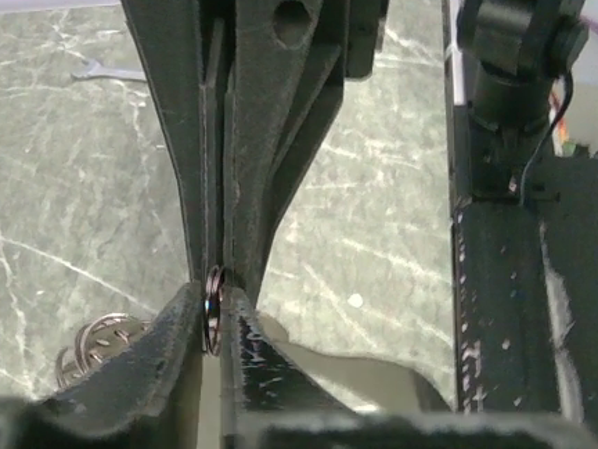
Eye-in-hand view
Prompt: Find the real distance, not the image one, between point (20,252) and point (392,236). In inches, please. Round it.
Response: The Euclidean distance from point (20,252) to point (392,236) measures 13 inches.

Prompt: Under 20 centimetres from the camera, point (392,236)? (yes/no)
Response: No

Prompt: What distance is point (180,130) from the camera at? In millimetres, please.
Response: Along the camera's viewing axis, point (180,130) is 137 millimetres out.

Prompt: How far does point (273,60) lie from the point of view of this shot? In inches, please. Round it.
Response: In this image, the depth of point (273,60) is roughly 5 inches.

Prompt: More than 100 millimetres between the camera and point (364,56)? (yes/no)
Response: Yes

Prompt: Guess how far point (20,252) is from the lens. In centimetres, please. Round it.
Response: The camera sees point (20,252) at a depth of 54 centimetres.

